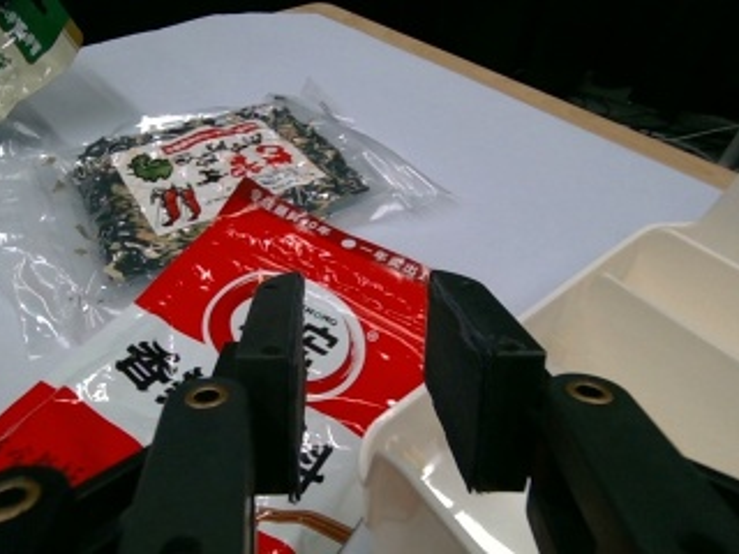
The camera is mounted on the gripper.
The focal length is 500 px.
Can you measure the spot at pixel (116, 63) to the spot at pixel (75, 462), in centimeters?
~44.0 cm.
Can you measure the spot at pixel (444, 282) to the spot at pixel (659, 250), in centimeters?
~19.9 cm.
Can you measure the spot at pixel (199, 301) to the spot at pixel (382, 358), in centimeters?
~10.0 cm.
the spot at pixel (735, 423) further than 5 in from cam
Yes.
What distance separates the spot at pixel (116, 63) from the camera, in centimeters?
~48.6 cm.
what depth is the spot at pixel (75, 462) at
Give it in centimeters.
~18.6 cm.
